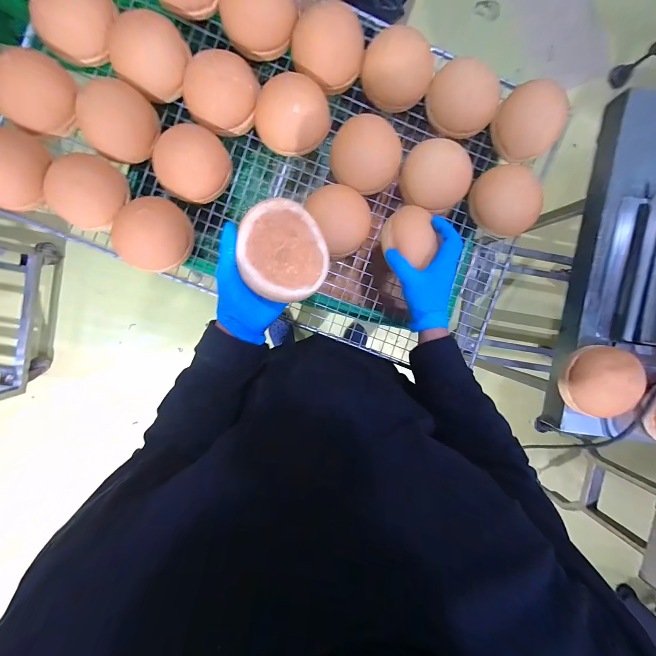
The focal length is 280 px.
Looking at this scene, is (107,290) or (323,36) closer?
(323,36)

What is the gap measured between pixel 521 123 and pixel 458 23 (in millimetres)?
1566

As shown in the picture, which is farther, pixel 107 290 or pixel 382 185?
pixel 107 290

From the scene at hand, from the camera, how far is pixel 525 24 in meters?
1.297

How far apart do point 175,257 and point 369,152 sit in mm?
360

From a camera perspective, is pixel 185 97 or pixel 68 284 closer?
pixel 185 97

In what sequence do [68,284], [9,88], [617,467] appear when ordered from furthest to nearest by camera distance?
[68,284], [617,467], [9,88]

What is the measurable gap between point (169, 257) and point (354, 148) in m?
0.350

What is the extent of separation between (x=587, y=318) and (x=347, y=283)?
40.5 centimetres

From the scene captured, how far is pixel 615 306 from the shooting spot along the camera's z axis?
45.0 cm

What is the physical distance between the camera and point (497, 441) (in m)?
0.364

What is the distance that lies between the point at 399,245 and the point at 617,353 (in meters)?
0.336

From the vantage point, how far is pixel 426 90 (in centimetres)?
45.3

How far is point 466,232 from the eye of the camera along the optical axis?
0.502 m

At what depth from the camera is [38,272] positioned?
1212 mm

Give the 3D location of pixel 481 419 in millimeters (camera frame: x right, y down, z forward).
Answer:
(212, 126, 384)

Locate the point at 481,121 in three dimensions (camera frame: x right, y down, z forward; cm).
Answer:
(25.0, -33.6, 45.2)

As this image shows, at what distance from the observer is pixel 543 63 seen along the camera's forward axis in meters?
1.345

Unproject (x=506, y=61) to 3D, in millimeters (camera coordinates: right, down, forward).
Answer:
(908, -1354, 1408)

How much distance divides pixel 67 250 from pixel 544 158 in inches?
70.99

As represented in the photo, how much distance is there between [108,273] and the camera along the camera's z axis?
1.286 metres

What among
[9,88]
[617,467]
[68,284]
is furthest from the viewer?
[68,284]

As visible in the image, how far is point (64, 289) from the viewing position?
1.312 meters
